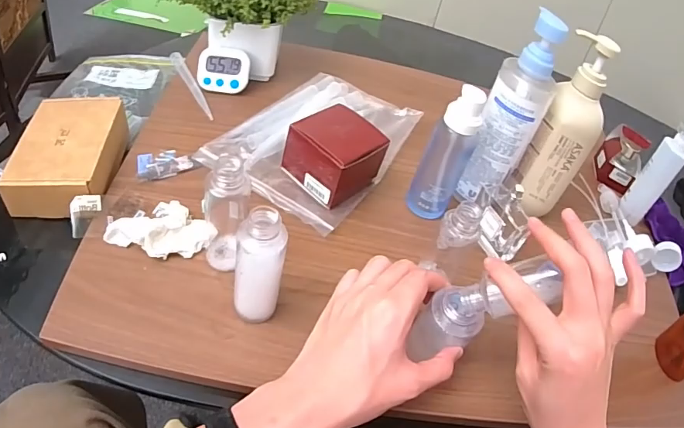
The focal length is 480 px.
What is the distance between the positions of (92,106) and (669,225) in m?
0.87

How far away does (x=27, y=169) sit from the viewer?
0.43m

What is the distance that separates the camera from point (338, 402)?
30.2cm

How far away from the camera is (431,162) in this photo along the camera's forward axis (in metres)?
0.50

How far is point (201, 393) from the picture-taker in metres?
0.37

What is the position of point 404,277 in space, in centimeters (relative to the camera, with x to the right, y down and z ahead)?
(4.8, 4.8, 35.8)

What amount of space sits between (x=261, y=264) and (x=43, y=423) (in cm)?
22.6

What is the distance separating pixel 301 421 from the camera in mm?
293

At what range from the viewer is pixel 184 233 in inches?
17.13

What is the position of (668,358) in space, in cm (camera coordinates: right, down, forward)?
(40.5, 15.7, 45.9)

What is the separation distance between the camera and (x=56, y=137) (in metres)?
0.46

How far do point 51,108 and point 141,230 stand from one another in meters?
0.24

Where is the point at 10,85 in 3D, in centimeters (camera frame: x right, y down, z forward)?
(-111.9, -48.7, 131.0)

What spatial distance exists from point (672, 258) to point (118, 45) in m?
2.15

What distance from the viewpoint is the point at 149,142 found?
0.54m

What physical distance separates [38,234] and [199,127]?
23.7 cm

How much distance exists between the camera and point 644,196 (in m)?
0.62
